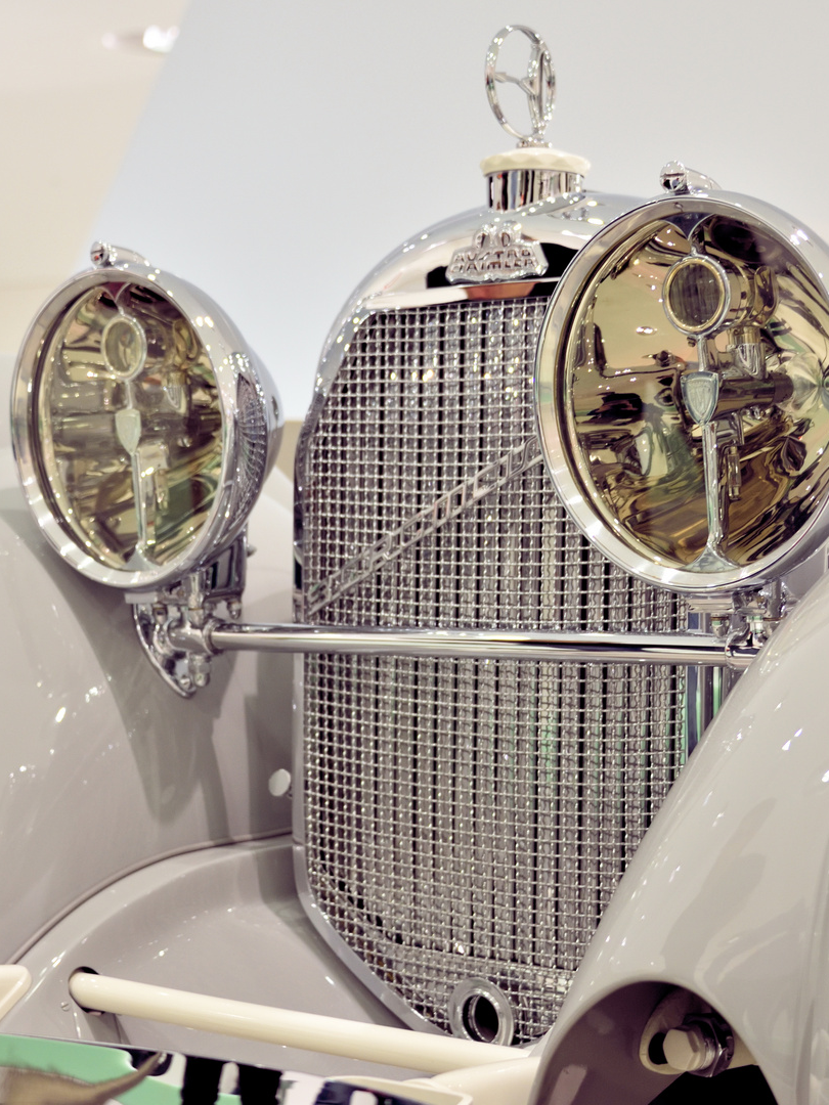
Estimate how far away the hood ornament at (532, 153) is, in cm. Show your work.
Endpoints: (497, 31), (547, 199)
Actual size ≈ 14.8 cm
Size in pixels = √((547 - 497)² + (199 - 31)²) = 175 px
Focal length ≈ 2210 px
Distance from the camera = focal length × actual size / size in pixels = 2210 × 14.8 / 175 = 186.9 cm
